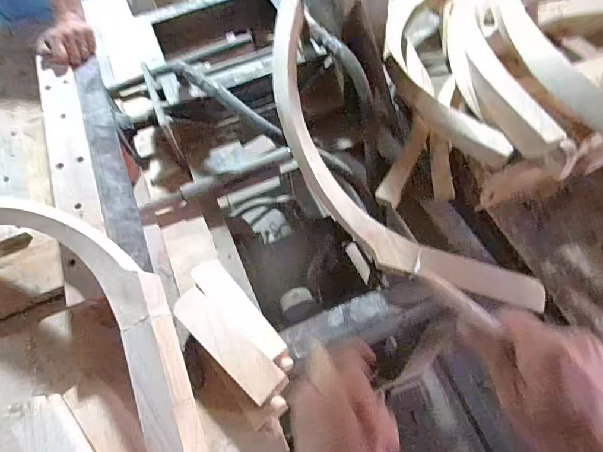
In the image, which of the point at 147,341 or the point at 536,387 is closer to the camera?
the point at 536,387

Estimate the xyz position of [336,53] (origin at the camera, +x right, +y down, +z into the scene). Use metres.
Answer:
(0.059, -0.286, 0.666)

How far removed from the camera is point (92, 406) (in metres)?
0.49

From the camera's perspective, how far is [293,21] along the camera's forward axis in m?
0.67

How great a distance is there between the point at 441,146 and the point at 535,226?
20.5 cm

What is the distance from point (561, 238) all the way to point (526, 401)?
1.653 feet

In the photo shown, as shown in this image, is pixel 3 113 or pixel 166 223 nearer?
pixel 166 223

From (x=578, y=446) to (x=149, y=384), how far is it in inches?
14.13

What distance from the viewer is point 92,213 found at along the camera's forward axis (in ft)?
1.85

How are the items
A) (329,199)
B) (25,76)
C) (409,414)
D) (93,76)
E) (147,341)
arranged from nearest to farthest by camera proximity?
(147,341) < (409,414) < (329,199) < (93,76) < (25,76)

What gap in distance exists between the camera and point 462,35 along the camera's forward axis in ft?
2.27

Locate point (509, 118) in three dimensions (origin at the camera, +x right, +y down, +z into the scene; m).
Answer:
(0.294, -0.151, 0.565)

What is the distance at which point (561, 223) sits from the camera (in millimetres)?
653

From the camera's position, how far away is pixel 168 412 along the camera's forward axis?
1.260ft

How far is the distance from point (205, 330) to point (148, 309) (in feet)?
0.31

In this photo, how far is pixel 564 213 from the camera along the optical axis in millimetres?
661

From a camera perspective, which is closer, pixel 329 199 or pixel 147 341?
pixel 147 341

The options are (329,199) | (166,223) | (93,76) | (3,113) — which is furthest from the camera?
(3,113)

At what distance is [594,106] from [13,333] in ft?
2.88

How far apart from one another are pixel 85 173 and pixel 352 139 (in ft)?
1.50

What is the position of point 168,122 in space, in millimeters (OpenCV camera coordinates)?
(-228, -178, 694)

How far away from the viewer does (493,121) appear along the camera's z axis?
59.2 centimetres

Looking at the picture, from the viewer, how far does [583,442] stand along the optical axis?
218 millimetres
